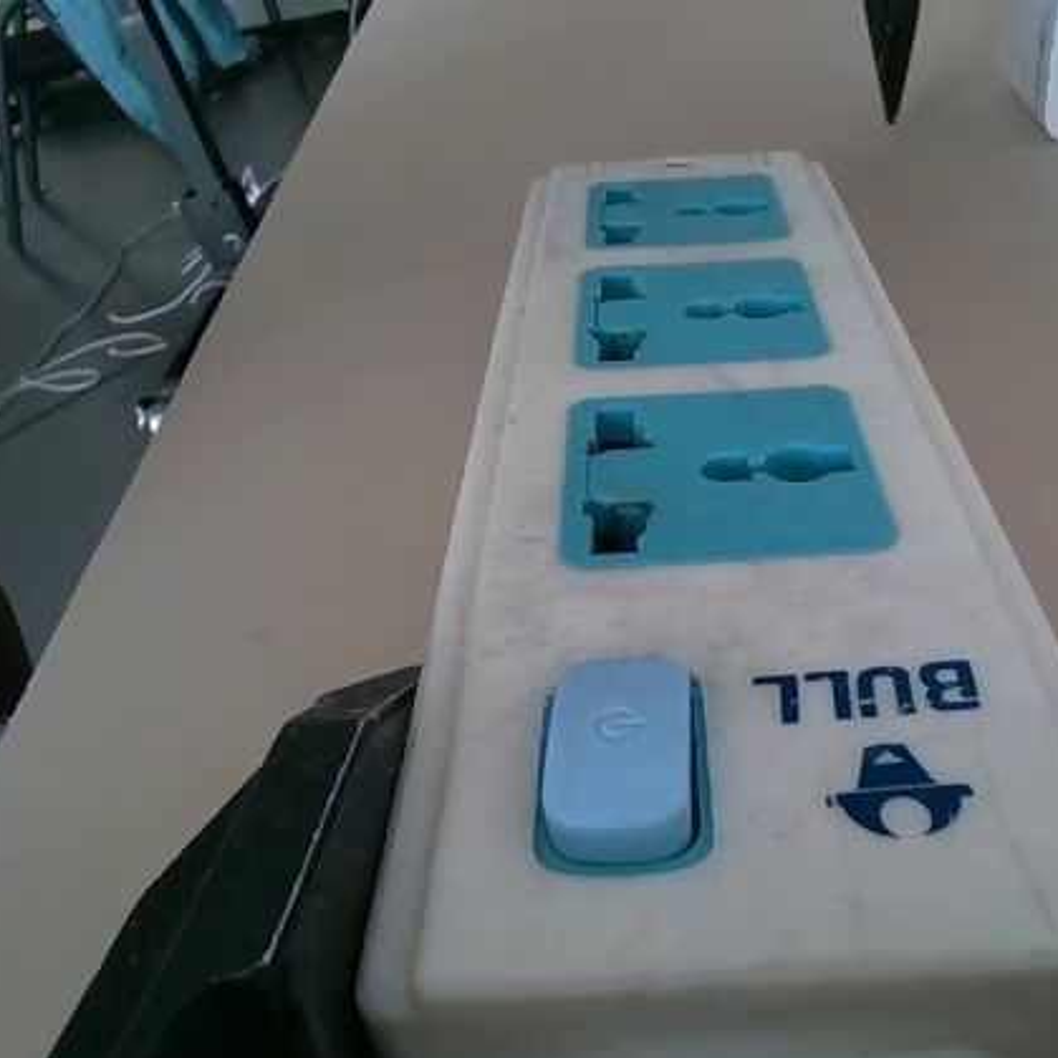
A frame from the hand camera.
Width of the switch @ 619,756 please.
The span of the switch @ 619,756 from edge to edge is 0.4 inches.
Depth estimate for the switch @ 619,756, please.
Relative to the camera, the switch @ 619,756 sits at a depth of 2.8 inches.
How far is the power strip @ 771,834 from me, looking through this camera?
The photo places the power strip @ 771,834 at a depth of 2.8 inches.
